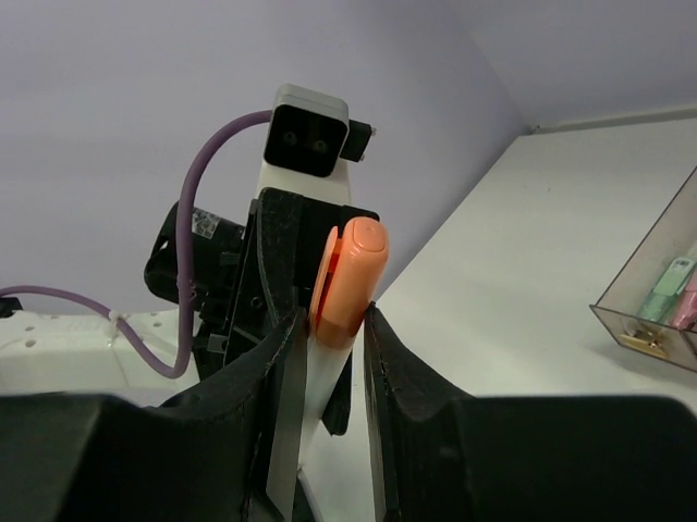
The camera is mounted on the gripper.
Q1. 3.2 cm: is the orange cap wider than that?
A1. no

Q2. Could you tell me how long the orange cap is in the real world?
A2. 4.5 cm

